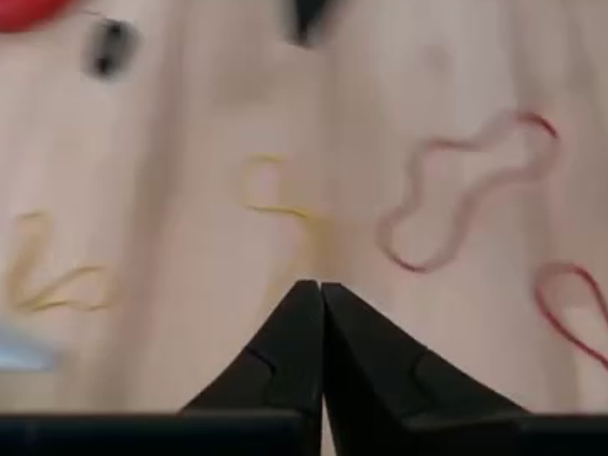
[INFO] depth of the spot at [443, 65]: 15.8 inches
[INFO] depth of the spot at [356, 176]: 14.6 inches
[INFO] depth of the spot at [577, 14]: 15.8 inches
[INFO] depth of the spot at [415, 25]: 16.7 inches
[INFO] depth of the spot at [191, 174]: 15.6 inches
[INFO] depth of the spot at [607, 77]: 14.7 inches
